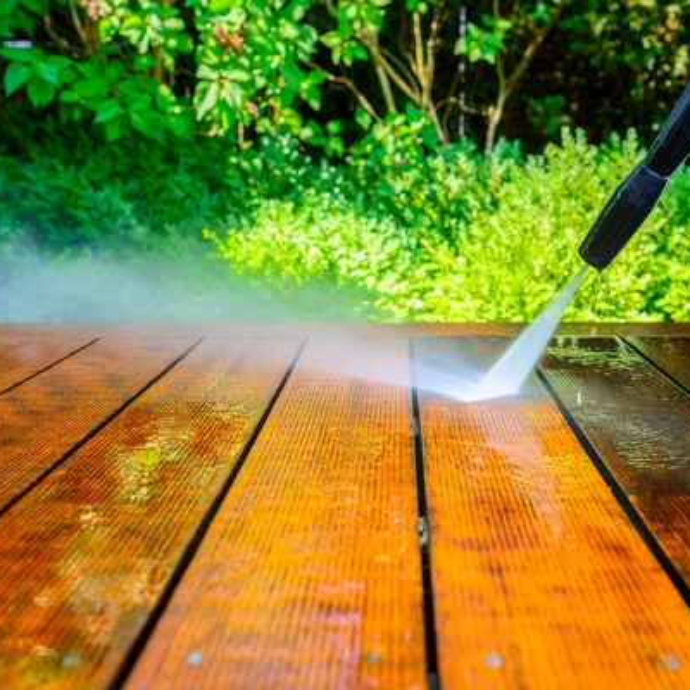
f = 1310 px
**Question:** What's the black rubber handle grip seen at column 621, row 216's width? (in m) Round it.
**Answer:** approx. 0.04 m

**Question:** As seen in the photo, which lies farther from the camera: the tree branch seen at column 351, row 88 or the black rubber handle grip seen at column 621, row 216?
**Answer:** the tree branch

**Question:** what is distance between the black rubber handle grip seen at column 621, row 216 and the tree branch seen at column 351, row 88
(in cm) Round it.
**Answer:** approx. 251 cm

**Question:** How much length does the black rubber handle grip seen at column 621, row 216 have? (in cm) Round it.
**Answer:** approx. 13 cm

